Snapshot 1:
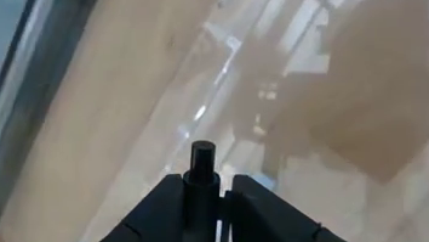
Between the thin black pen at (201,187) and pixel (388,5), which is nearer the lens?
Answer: the thin black pen at (201,187)
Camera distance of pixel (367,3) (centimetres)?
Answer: approx. 14.7 cm
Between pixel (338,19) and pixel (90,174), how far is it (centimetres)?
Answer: approx. 13.7 cm
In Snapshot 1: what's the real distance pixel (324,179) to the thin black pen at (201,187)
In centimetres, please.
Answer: approx. 8.0 cm
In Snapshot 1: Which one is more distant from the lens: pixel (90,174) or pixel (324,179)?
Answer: pixel (90,174)
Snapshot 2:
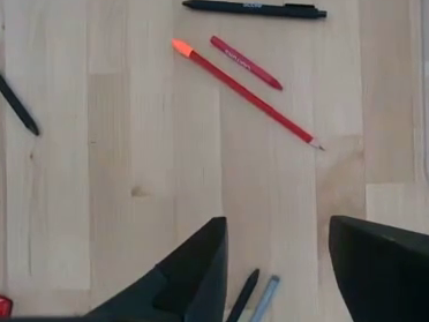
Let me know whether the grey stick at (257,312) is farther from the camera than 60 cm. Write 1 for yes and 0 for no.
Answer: 0
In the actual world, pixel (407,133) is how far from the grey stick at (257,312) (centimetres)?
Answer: approx. 22.9 cm
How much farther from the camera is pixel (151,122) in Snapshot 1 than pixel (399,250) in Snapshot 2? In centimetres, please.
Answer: 11.3 cm
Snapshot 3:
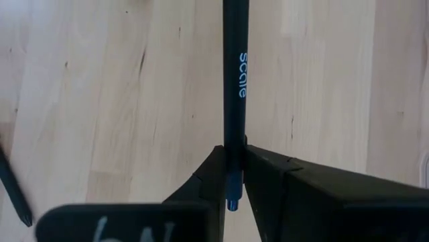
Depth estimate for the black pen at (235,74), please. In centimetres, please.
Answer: approx. 9.0 cm
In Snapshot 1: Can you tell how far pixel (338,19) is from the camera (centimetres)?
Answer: approx. 15.1 cm
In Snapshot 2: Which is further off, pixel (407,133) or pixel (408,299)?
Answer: pixel (407,133)
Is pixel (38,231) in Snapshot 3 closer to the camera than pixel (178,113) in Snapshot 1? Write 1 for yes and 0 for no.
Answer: 1
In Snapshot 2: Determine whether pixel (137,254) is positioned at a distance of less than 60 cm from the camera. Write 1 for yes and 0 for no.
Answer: 1
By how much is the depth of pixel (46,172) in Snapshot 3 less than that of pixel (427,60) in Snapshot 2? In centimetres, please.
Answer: 11.2 cm
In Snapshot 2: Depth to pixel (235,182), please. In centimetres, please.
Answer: approx. 37.6 cm
